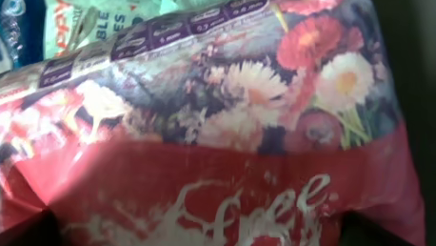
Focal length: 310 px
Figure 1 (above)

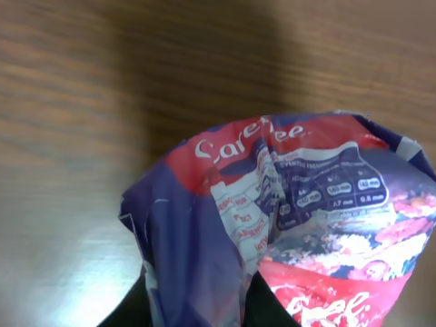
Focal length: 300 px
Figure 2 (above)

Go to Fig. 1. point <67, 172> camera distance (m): 0.07
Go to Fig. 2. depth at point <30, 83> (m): 0.17
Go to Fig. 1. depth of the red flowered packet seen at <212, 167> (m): 0.07
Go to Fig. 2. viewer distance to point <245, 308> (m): 0.06
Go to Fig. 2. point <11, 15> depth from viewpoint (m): 0.16
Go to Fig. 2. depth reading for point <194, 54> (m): 0.20
